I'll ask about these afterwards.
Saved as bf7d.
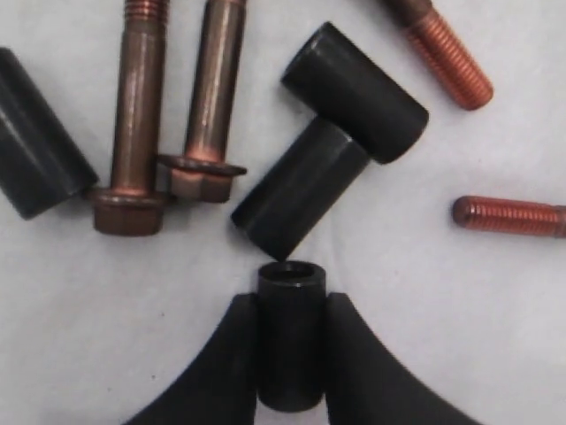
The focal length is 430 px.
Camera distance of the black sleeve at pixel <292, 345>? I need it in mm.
106
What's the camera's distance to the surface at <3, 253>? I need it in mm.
106
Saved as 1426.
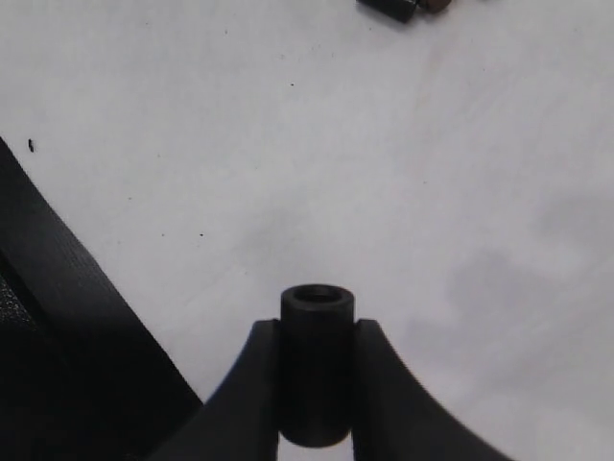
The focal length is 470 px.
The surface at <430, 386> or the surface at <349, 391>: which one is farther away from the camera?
surface at <430, 386>
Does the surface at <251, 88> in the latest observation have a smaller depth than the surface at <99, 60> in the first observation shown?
Nope.
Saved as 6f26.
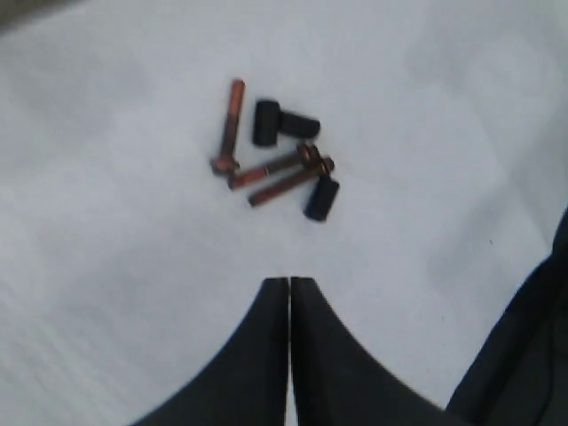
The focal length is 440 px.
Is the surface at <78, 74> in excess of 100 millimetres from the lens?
Yep.
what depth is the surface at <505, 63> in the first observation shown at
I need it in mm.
121
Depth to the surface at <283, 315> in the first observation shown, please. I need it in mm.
105
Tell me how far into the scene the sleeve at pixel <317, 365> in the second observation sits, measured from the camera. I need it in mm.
105
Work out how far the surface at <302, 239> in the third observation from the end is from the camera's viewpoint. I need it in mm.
109
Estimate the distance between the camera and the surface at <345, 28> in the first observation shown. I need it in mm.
111
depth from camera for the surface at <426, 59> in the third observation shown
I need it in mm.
395
